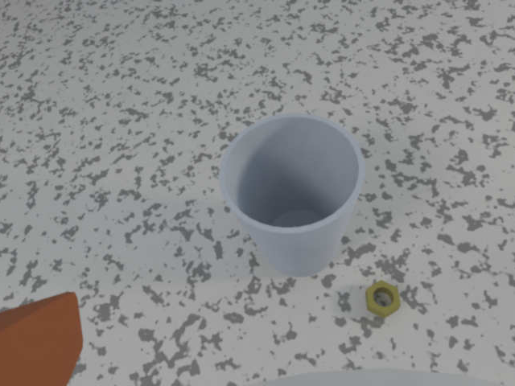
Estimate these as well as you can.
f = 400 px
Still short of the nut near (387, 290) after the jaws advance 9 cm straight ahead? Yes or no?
Yes.
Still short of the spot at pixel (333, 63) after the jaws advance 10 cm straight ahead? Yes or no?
Yes.
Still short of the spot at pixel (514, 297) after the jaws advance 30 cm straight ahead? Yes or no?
No.
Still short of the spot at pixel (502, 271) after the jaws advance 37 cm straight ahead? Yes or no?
No.
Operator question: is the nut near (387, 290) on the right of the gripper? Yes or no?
Yes.
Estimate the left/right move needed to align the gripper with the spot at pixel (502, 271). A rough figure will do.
Right: 15 cm.
